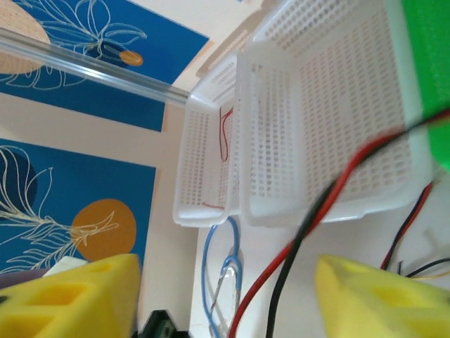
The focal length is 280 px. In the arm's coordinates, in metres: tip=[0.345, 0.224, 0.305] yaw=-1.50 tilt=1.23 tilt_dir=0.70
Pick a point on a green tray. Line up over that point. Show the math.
Green tray: at (427, 17)
Where the gripper would land: right of the image
Error right in the image ≈ 0.025 m (measured in the arm's xy plane; from this camera angle, the point appears left of the landing spot)
Error up in the image ≈ 0.234 m
Image right, in the arm's axes = (cos(yaw), sin(yaw)) = (cos(-1.50), sin(-1.50)) = (0.071, -0.997)
Image up, in the arm's axes = (-sin(yaw), cos(yaw)) = (0.997, 0.071)
Move = error right * image right + error up * image up = 0.025 * (0.071, -0.997) + 0.234 * (0.997, 0.071) = (0.235, -0.008) m
New position = tip + move = (0.345, 0.224) + (0.235, -0.008) = (0.580, 0.216) m
Distance to move = sqrt(0.235^2 + (-0.008)^2) = 0.235 m
Lined up already (within 0.02 m)? 0.235 >= 0.02, so no
